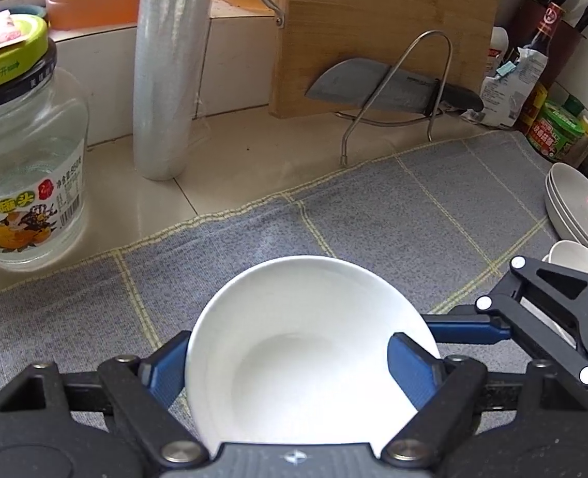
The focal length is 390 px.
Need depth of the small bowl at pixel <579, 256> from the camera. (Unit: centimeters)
Maybe 29.0 cm.
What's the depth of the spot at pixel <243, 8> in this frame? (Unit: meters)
That's 0.316 m.
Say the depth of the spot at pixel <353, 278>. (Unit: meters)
0.169 m, roughly.
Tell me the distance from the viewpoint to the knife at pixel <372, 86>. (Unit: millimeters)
I'd estimate 333 mm.
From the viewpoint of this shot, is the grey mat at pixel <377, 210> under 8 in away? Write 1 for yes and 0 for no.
0
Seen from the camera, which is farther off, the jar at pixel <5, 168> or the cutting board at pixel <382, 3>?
The cutting board is the more distant one.
